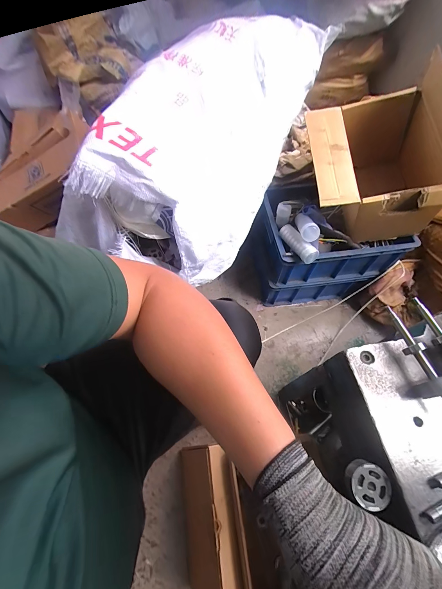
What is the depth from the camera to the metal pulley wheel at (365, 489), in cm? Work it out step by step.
Edge pixels: (368, 461), (368, 511)
True span across the line of sight ≈ 6.6 cm
Span in the image = 511 − 461 = 50 px
Focal length ≈ 260 px
Depth = focal length × true span / span in the image = 260 × 6.6 / 50 = 34.3 cm
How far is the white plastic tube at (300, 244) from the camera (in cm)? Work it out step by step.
Edge pixels: (281, 227), (314, 260)
True span across the line of sight ≈ 12.3 cm
Span in the image = √((314 − 281)² + (260 − 227)²) = 47 px
Depth = focal length × true span / span in the image = 260 × 12.3 / 47 = 68.0 cm
